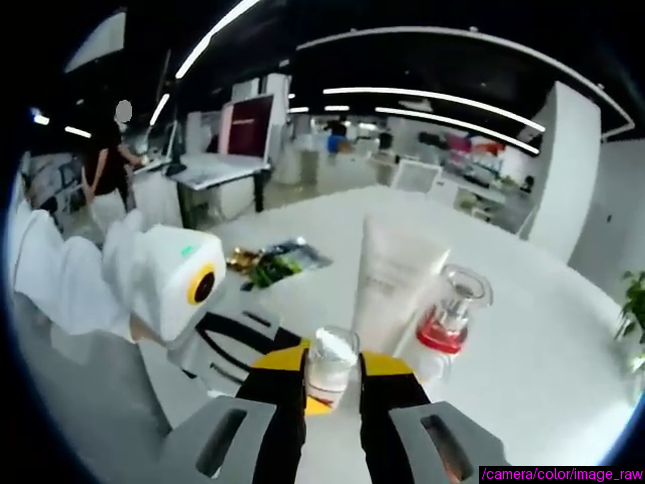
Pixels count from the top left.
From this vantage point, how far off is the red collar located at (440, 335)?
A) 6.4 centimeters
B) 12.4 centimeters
B
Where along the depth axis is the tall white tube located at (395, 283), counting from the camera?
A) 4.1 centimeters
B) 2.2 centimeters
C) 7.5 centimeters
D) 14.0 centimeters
D
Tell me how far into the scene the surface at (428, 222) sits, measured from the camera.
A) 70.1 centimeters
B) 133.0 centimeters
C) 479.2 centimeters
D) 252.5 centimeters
A
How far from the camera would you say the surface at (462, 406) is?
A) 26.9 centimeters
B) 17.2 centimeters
B
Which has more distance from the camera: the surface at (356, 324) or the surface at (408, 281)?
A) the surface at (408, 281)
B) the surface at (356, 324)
B
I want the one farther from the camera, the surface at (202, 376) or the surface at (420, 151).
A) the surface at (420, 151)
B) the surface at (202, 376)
A
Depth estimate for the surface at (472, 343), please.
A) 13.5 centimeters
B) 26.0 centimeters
B
